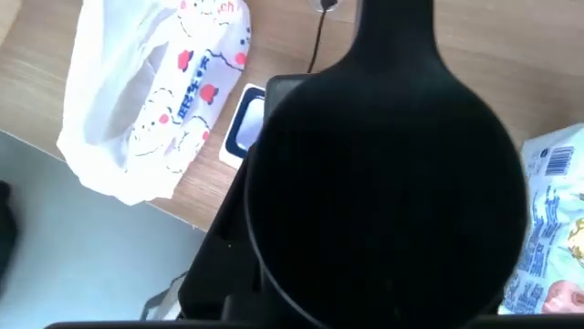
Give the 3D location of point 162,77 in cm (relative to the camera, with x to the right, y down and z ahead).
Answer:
(-16.7, -11.4, 39.2)

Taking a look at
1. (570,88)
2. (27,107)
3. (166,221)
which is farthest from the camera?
(166,221)

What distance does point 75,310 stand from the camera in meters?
1.245

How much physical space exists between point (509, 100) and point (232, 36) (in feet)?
1.359

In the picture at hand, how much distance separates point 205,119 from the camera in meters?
0.437

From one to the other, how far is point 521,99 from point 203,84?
44.5cm

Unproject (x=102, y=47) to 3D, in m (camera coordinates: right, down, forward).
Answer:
(-0.290, -0.179, 0.459)

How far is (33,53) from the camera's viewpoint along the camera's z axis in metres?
0.568

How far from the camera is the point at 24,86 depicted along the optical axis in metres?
0.559

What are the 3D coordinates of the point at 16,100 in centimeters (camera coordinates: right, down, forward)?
(-51.3, -11.9, 55.6)

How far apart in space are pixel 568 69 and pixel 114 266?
150.8 cm

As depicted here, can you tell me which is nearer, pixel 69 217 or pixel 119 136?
pixel 119 136

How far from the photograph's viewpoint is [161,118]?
16.16 inches

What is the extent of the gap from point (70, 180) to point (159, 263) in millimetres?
579

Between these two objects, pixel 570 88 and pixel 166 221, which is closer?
pixel 570 88

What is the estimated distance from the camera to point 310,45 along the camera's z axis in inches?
18.72

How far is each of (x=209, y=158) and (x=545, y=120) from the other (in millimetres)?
476

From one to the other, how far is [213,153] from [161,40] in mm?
223

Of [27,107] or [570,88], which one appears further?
[27,107]

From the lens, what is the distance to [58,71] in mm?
548

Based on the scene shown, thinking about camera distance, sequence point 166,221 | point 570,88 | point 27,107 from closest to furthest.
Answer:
point 570,88 < point 27,107 < point 166,221

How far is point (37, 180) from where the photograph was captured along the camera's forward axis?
4.536 feet

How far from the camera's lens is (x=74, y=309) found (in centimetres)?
124.7
